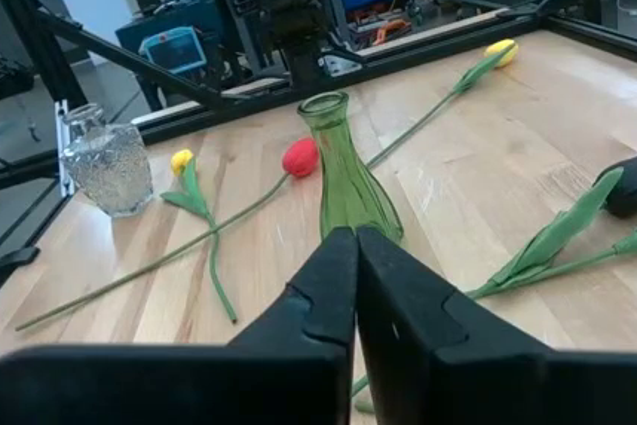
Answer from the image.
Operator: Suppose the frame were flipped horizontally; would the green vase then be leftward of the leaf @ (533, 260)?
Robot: no
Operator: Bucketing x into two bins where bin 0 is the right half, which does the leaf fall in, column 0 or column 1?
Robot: column 0
